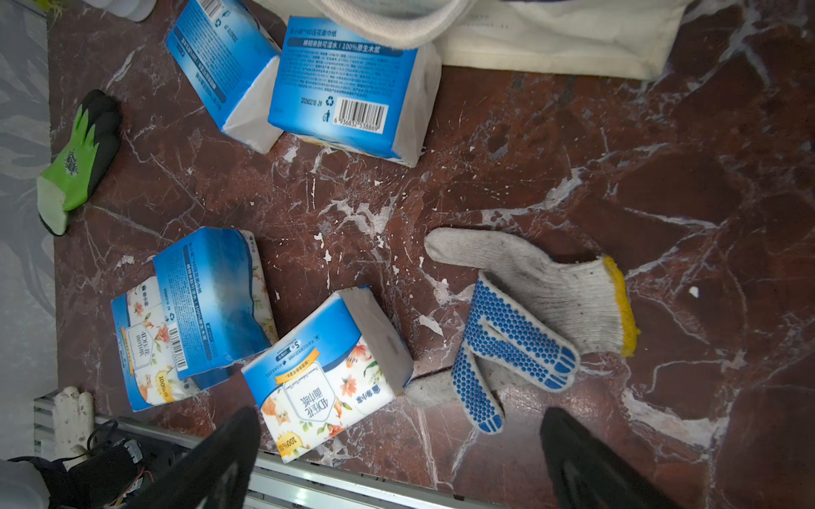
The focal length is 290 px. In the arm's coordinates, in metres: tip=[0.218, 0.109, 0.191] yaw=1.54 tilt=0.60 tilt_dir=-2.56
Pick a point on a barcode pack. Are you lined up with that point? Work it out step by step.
Barcode pack: pixel (348, 88)
Going straight down, the gripper lands at: (469, 321)
Error right in the image ≈ -0.087 m
Error up in the image ≈ 0.177 m
Image right, in the arm's axes = (cos(yaw), sin(yaw)) = (cos(1.54), sin(1.54)) = (0.031, 1.000)
Image up, in the arm's axes = (-sin(yaw), cos(yaw)) = (-1.000, 0.031)
Move = error right × image right + error up × image up = -0.087 × (0.031, 1.000) + 0.177 × (-1.000, 0.031) = (-0.180, -0.082) m
Target = tip + move = (0.218, 0.109) + (-0.180, -0.082) = (0.038, 0.027) m
Distance to move = √((-0.180)² + (-0.082)²) = 0.198 m
Lined up (within 0.02 m)? 0.198 ≥ 0.02, so no
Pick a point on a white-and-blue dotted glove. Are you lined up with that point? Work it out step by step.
White-and-blue dotted glove: pixel (529, 304)
Going straight down, the gripper lands at: (469, 321)
Error right in the image ≈ 0.049 m
Error up in the image ≈ 0.017 m
Image right, in the arm's axes = (cos(yaw), sin(yaw)) = (cos(1.54), sin(1.54)) = (0.031, 1.000)
Image up, in the arm's axes = (-sin(yaw), cos(yaw)) = (-1.000, 0.031)
Move = error right × image right + error up × image up = 0.049 × (0.031, 1.000) + 0.017 × (-1.000, 0.031) = (-0.015, 0.050) m
Target = tip + move = (0.218, 0.109) + (-0.015, 0.050) = (0.203, 0.159) m
Distance to move = √((-0.015)² + 0.050²) = 0.052 m
Lined up (within 0.02 m)? 0.052 ≥ 0.02, so no
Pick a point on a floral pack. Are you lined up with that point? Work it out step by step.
Floral pack: pixel (331, 374)
Going straight down, the gripper lands at: (469, 321)
Error right in the image ≈ -0.102 m
Error up in the image ≈ -0.037 m
Image right, in the arm's axes = (cos(yaw), sin(yaw)) = (cos(1.54), sin(1.54)) = (0.031, 1.000)
Image up, in the arm's axes = (-sin(yaw), cos(yaw)) = (-1.000, 0.031)
Move = error right × image right + error up × image up = -0.102 × (0.031, 1.000) + (-0.037) × (-1.000, 0.031) = (0.034, -0.103) m
Target = tip + move = (0.218, 0.109) + (0.034, -0.103) = (0.252, 0.006) m
Distance to move = √(0.034² + (-0.103)²) = 0.108 m
Lined up (within 0.02 m)? 0.108 ≥ 0.02, so no
